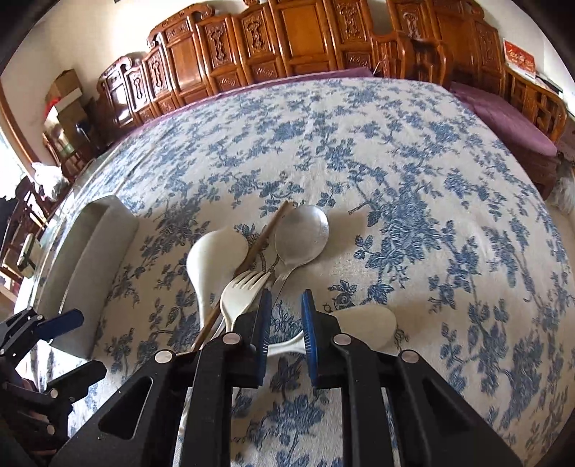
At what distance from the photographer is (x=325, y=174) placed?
21.7 centimetres

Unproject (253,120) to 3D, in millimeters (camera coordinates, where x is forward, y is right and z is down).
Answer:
(343, -57, -213)

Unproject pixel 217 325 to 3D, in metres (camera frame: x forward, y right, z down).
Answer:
(0.148, -0.050, 0.060)

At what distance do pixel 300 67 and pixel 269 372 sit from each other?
122.3 centimetres

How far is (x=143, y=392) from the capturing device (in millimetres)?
47

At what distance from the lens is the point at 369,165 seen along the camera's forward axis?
211 mm

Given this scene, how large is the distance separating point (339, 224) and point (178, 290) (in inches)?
5.88

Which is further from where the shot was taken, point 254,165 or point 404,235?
point 254,165

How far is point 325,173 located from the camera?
218 millimetres

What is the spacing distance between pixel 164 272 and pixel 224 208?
9.0 cm

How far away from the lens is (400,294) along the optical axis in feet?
0.437

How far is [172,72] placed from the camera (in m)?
0.941

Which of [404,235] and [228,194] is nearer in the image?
[404,235]

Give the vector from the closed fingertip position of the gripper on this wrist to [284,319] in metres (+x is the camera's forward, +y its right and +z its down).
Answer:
(0.014, -0.002, 0.015)

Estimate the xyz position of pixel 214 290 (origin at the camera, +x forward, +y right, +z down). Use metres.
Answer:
(0.155, -0.053, 0.035)

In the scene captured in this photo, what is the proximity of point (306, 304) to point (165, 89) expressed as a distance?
1.588 meters

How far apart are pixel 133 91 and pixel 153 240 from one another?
65.79 inches

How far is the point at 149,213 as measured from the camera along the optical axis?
25.8 centimetres

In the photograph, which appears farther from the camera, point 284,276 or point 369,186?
point 369,186

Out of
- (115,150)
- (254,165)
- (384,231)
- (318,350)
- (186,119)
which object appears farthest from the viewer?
(115,150)

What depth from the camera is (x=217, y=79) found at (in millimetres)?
966

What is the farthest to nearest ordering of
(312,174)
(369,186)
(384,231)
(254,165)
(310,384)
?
(254,165) > (312,174) > (369,186) > (384,231) > (310,384)

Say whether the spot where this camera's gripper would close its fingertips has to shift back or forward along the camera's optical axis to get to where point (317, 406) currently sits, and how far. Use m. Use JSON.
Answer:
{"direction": "back", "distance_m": 0.024}

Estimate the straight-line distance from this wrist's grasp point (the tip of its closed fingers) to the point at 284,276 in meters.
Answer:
0.035

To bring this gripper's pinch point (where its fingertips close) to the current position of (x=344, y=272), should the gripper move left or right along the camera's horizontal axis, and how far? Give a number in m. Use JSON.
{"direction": "right", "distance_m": 0.040}

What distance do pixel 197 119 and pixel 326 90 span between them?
0.305 meters

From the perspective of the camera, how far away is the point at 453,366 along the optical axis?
0.094 m
